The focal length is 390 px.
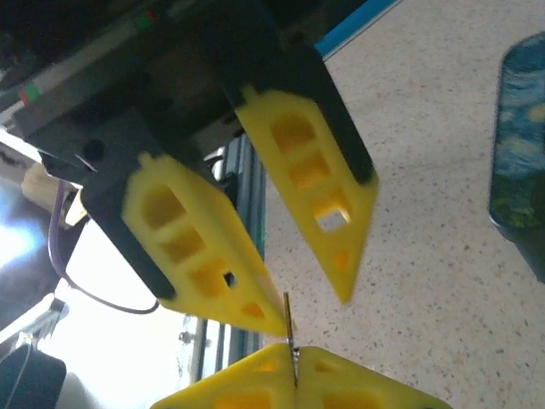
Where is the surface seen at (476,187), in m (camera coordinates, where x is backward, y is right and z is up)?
(-0.282, 0.151, 0.013)

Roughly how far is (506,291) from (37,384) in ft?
2.021

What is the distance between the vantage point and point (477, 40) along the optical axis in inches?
14.46

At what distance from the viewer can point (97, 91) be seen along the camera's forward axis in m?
0.104

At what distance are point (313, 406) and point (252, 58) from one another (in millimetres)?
83

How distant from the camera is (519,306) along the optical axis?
21.8 centimetres

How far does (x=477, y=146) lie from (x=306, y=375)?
287 millimetres

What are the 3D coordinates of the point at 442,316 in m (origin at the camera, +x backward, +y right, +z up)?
(-0.248, 0.112, -0.074)

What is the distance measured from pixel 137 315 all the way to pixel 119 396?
0.112 m

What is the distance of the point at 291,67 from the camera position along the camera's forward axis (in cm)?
10.4

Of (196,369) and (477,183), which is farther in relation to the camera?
(196,369)

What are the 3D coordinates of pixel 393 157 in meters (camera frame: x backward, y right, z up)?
(-0.361, 0.113, 0.044)

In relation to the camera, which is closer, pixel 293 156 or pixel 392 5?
pixel 293 156

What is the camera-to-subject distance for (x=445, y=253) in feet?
0.887

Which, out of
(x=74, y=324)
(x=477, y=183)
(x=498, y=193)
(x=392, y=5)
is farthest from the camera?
(x=74, y=324)

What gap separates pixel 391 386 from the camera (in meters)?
0.068

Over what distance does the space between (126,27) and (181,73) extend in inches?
0.68

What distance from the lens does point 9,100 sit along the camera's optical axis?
112mm

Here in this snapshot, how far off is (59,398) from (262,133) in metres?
0.655

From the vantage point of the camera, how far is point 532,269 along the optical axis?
0.209 metres

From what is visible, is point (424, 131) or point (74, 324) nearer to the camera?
point (424, 131)

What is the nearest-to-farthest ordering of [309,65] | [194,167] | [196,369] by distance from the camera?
[309,65]
[194,167]
[196,369]

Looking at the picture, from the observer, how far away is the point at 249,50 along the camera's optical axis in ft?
0.339
